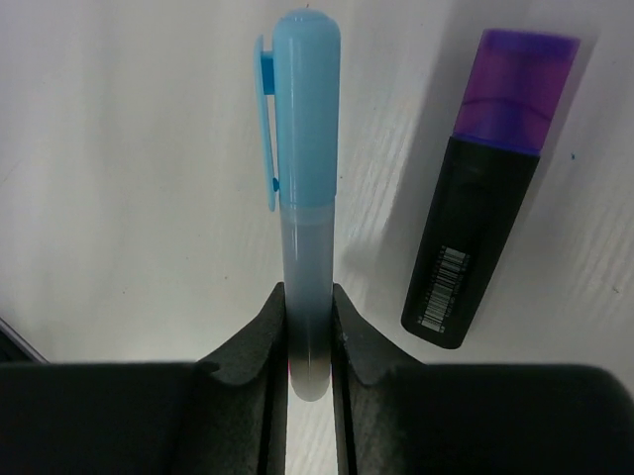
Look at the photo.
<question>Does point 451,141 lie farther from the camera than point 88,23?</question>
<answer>no</answer>
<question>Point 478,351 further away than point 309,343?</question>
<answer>yes</answer>
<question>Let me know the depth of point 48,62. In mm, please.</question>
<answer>250 millimetres</answer>
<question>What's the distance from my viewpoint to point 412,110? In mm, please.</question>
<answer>140 millimetres</answer>
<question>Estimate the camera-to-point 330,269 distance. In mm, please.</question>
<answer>113 millimetres</answer>
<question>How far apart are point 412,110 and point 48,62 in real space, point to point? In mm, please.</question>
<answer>247 millimetres</answer>
